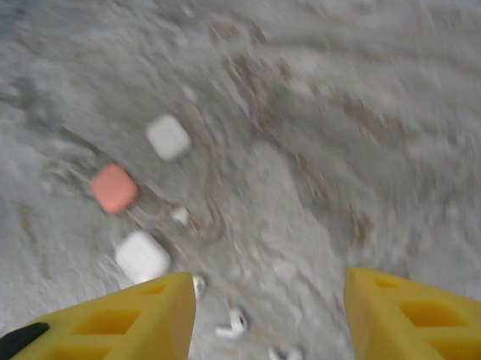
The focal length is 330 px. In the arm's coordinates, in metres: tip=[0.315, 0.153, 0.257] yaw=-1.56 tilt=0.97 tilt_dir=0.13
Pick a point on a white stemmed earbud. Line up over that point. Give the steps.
White stemmed earbud: at (233, 331)
Going straight down, the gripper lands at: (317, 329)
Gap right in the picture ≈ -0.077 m
Gap up in the picture ≈ 0.000 m
Picture right, in the arm's axes = (cos(yaw), sin(yaw)) = (cos(-1.56), sin(-1.56)) = (0.011, -1.000)
Picture up, in the arm's axes = (-sin(yaw), cos(yaw)) = (1.000, 0.011)
Move = gap right * picture right + gap up * picture up = -0.077 * (0.011, -1.000) + 0.000 * (1.000, 0.011) = (-0.001, 0.077) m
New position = tip + move = (0.315, 0.153) + (-0.001, 0.077) = (0.314, 0.230) m
Distance to move = sqrt((-0.001)^2 + 0.077^2) = 0.077 m
Lined up before the move (within 0.02 m)? 0.077 >= 0.02, so no
